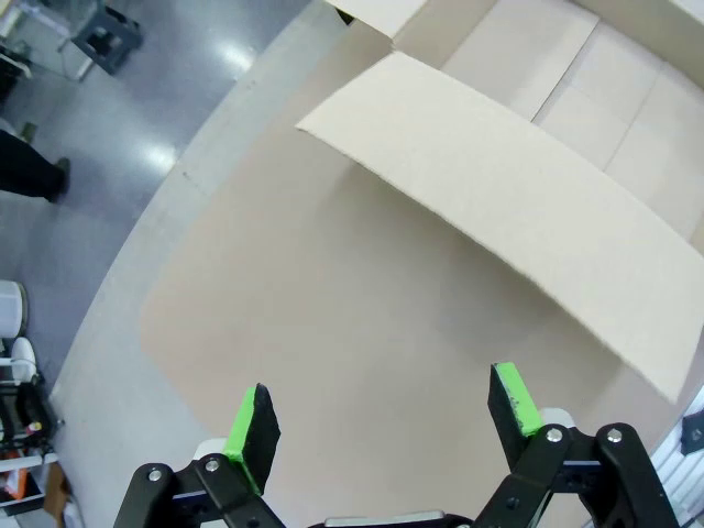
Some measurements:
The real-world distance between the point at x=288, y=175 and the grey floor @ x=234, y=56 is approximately 63.3 inches.
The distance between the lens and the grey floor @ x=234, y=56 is 66.5 inches.
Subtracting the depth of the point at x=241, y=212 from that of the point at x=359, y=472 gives -3.2 inches.
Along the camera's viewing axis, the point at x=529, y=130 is 11.1 inches out.
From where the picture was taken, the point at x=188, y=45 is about 71.7 inches away.
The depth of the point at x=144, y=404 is 62.0 inches.
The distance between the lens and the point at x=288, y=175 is 18.0 inches.
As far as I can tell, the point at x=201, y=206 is 62.9 inches from the camera.
